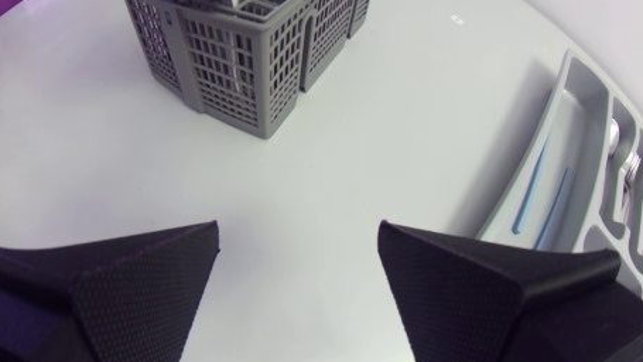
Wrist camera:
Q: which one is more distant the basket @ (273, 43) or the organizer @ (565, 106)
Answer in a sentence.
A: Looking at the basket @ (273, 43) and the organizer @ (565, 106), the one further back is the organizer.
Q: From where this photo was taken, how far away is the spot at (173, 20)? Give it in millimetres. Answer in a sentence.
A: Looking through the camera, the spot at (173, 20) is about 174 millimetres away.
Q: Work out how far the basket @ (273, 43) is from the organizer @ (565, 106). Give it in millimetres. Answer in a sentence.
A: The straight-line distance between the basket @ (273, 43) and the organizer @ (565, 106) is 398 millimetres.
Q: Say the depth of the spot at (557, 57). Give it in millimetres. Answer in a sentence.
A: From the look of it, the spot at (557, 57) is 396 millimetres from the camera.
